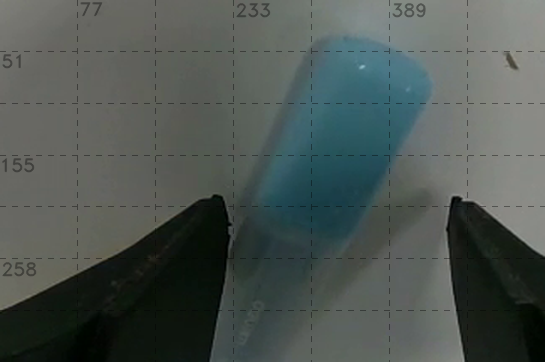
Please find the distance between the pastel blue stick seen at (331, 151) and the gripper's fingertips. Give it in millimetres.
24 millimetres
